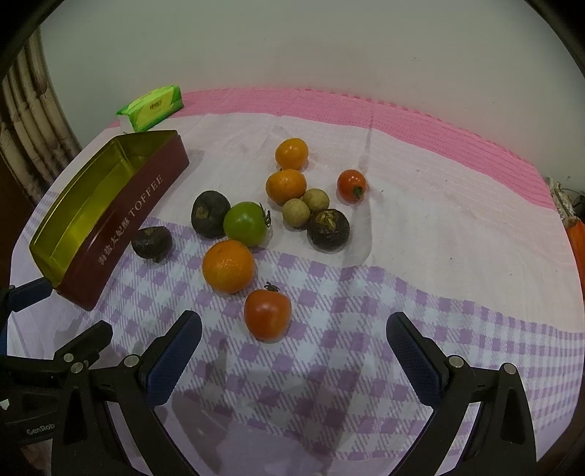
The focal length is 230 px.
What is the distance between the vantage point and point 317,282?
0.176 metres

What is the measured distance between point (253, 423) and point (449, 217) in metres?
0.269

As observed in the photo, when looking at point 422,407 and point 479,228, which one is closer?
point 422,407

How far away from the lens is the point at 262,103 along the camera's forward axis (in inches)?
14.30

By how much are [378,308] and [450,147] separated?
13.36 inches

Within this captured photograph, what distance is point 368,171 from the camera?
241 mm

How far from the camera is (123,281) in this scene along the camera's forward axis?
0.572 feet

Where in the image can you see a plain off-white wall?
[293, 48]

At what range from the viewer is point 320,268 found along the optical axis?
18.2 centimetres

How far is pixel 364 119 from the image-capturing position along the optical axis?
32.2cm

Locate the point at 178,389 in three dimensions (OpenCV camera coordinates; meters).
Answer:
(-0.086, 0.107, 0.129)

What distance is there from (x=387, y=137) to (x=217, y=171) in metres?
0.248

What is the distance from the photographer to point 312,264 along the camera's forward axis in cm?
18.5

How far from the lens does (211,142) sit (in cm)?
29.2

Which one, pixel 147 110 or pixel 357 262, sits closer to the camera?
pixel 357 262

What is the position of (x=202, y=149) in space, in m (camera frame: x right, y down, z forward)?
(-0.130, -0.141, 0.285)

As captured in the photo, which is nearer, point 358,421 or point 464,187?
point 358,421

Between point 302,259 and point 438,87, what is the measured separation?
445mm
